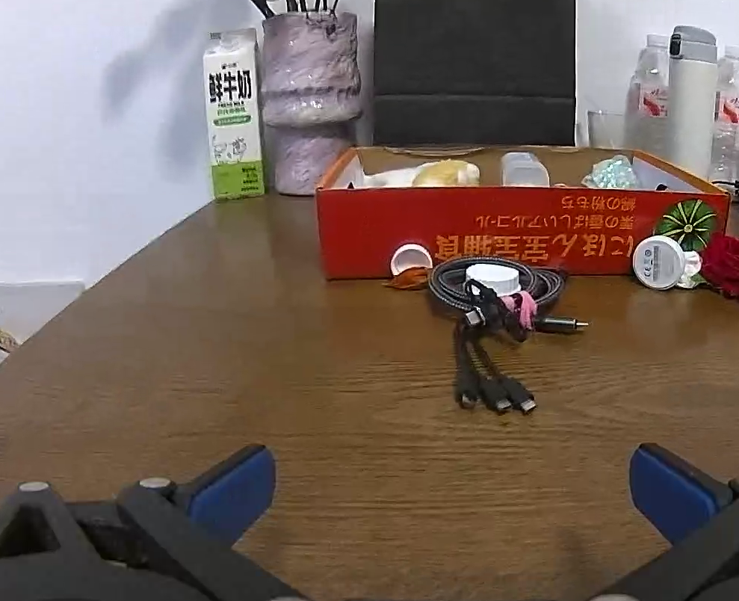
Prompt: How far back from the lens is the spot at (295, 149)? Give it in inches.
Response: 27.1 in from the camera.

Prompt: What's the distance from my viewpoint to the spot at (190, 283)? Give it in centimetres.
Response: Maybe 44.3 cm.

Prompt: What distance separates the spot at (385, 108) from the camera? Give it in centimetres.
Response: Approximately 65.3 cm.

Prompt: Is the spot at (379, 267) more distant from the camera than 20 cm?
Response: Yes

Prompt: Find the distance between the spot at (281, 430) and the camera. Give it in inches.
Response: Its depth is about 10.0 in.

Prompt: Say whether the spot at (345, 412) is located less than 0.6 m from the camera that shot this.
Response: Yes

